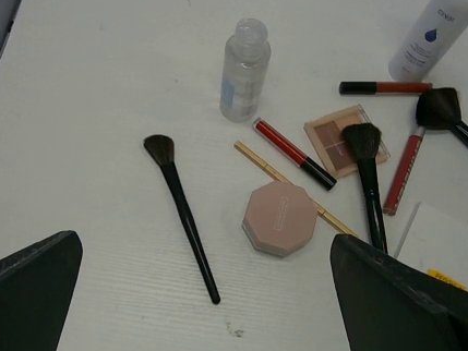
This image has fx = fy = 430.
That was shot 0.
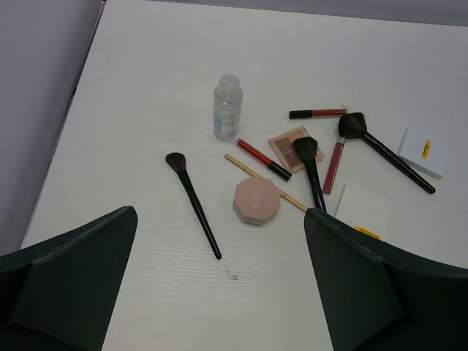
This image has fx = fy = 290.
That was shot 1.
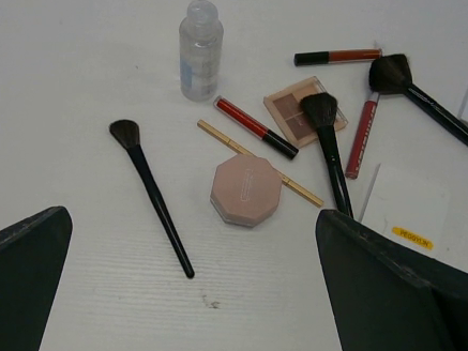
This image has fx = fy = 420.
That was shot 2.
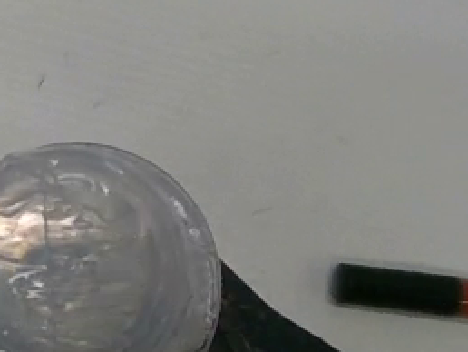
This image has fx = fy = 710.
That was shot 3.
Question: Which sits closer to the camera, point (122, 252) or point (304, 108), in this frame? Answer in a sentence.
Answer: Between point (304, 108) and point (122, 252), the nearer to the camera turns out to be point (122, 252).

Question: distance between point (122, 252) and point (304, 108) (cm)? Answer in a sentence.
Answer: Measured in 3D, the distance from point (122, 252) to point (304, 108) is 17.8 centimeters.

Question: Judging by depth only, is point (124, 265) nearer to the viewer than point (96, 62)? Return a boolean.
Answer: True

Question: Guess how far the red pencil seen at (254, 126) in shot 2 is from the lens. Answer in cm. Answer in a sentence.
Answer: The red pencil seen at (254, 126) in shot 2 sits 43.5 centimeters from the camera.

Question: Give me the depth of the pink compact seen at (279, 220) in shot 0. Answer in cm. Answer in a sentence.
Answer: The pink compact seen at (279, 220) in shot 0 has a depth from the camera of 38.0 centimeters.

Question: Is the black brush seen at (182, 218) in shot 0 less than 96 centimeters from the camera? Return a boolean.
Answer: True

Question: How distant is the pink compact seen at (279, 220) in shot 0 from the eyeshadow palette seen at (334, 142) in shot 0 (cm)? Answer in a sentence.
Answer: Measured in 3D, the distance from the eyeshadow palette seen at (334, 142) in shot 0 to the pink compact seen at (279, 220) in shot 0 is 11.5 centimeters.

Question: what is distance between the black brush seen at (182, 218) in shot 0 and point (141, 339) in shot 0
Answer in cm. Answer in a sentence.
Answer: The actual distance between the black brush seen at (182, 218) in shot 0 and point (141, 339) in shot 0 is close to 11.2 centimeters.

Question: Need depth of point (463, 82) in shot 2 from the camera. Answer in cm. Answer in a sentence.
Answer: Point (463, 82) in shot 2 lies at roughly 49.3 centimeters from the camera.

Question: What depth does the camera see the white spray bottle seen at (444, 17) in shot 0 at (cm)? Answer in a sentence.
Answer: The white spray bottle seen at (444, 17) in shot 0 sits 39.6 centimeters from the camera.

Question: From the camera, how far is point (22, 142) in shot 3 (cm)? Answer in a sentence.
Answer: Seen from the camera, point (22, 142) in shot 3 lies at a depth of 23.7 centimeters.

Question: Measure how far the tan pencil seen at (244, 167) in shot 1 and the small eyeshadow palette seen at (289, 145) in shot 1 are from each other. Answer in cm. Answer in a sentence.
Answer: A straight line from the tan pencil seen at (244, 167) in shot 1 to the small eyeshadow palette seen at (289, 145) in shot 1 would be 8.4 centimeters long.

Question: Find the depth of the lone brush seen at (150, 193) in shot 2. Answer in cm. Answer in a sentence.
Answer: The distance from the camera to the lone brush seen at (150, 193) in shot 2 is 39.8 centimeters.

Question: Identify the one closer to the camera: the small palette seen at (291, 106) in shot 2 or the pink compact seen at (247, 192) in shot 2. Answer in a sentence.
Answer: In the depth comparison of the small palette seen at (291, 106) in shot 2 and the pink compact seen at (247, 192) in shot 2, the closer one is the pink compact.

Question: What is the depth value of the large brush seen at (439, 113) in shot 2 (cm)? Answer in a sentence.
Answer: The camera sees the large brush seen at (439, 113) in shot 2 at a depth of 46.3 centimeters.

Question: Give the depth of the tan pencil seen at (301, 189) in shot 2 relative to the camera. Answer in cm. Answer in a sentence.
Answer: The estimated depth of the tan pencil seen at (301, 189) in shot 2 from the camera is 41.8 centimeters.

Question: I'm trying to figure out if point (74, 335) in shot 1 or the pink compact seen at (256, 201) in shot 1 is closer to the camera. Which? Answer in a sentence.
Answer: For point (74, 335) in shot 1 versus the pink compact seen at (256, 201) in shot 1, closer to the camera is point (74, 335) in shot 1.

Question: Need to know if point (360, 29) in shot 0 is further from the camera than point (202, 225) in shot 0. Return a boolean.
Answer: True

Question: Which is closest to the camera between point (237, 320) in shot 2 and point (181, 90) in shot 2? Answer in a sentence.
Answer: Out of point (237, 320) in shot 2 and point (181, 90) in shot 2, closest to the camera is point (237, 320) in shot 2.

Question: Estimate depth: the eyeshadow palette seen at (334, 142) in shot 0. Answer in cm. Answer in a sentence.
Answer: The estimated depth of the eyeshadow palette seen at (334, 142) in shot 0 from the camera is 44.2 centimeters.

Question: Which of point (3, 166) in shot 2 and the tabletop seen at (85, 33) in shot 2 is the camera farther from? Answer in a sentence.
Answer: Of the two, point (3, 166) in shot 2 and the tabletop seen at (85, 33) in shot 2, the farther is the tabletop seen at (85, 33) in shot 2.

